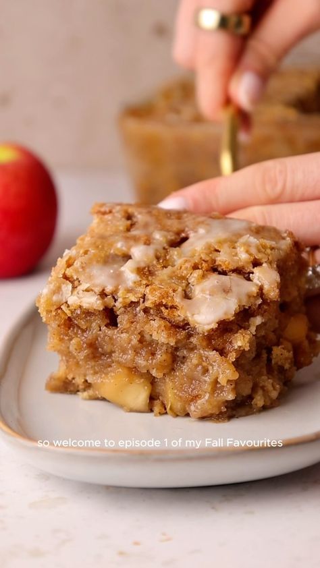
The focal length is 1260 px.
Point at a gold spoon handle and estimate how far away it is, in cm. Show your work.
Position in the image: (229, 141)
Endpoints: (227, 175), (231, 104)
Size in pixels = sqrt((231 - 227)^2 + (175 - 104)^2) = 71 px
True size ≈ 2.5 cm
Depth = focal length * true size / size in pixels = 1260 * 2.5 / 71 = 44.4 cm
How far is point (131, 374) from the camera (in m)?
0.329
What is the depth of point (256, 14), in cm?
45.5
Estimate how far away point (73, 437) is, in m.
0.315
